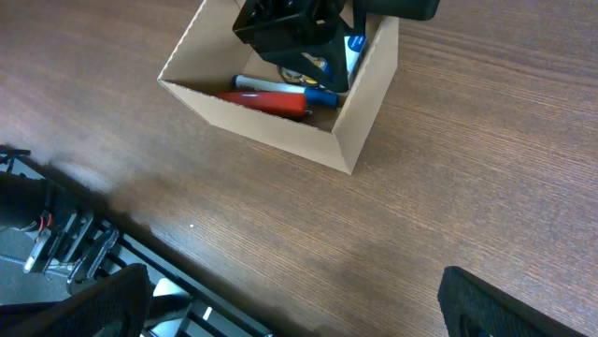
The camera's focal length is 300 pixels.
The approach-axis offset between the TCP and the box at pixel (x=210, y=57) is 28.5 cm.
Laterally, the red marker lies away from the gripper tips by 1.3 cm left.
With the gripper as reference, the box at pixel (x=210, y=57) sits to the left.
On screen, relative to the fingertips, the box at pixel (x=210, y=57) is higher.
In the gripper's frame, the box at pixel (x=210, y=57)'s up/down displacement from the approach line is 4.2 cm up.
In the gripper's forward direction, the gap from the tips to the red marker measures 25.0 cm.
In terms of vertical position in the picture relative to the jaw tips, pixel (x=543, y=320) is further down.
